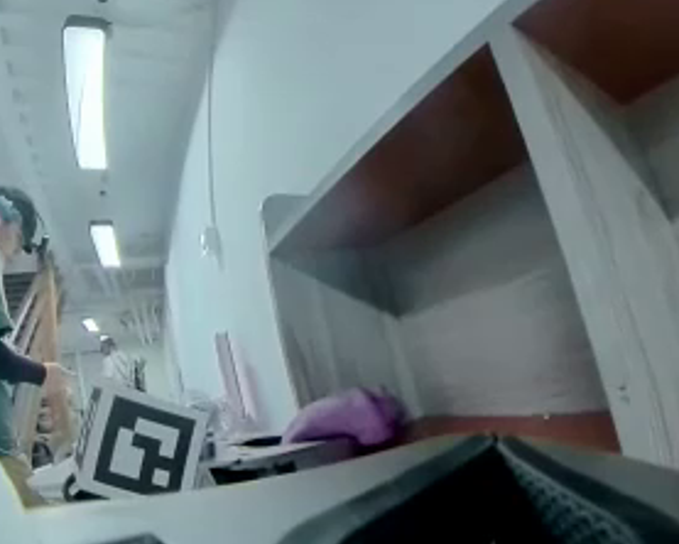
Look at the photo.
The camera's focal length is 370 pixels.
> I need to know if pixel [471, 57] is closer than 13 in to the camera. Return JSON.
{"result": true}
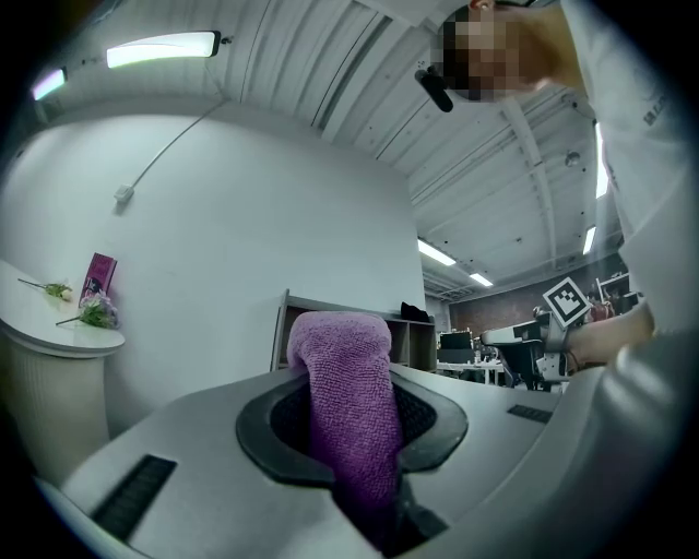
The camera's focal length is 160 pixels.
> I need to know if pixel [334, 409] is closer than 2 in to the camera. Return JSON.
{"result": false}
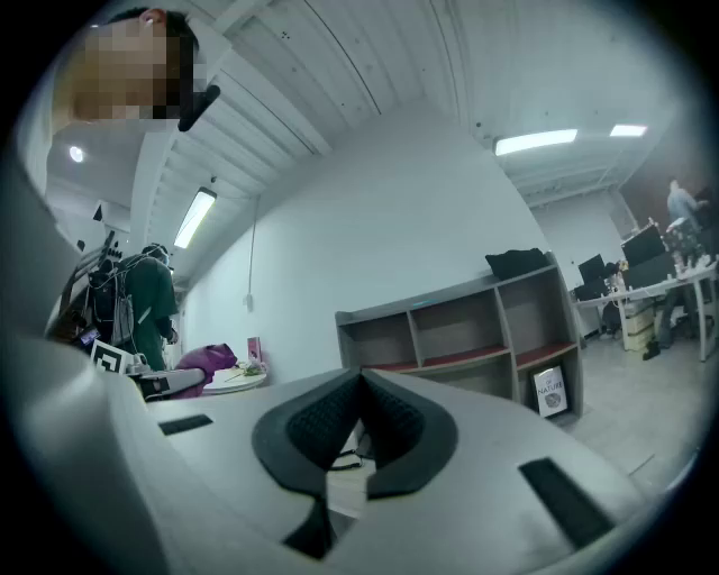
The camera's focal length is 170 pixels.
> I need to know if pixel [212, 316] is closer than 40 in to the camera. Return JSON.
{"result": false}
